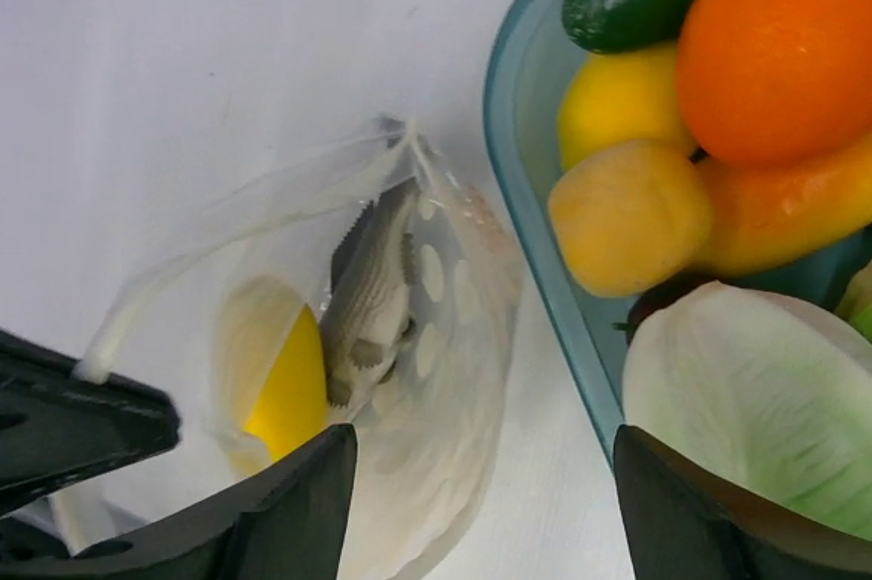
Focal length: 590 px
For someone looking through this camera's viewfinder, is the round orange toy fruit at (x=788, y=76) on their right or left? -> right
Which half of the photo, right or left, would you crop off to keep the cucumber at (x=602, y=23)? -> left
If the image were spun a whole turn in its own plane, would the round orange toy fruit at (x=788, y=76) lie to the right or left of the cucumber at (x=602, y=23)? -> right
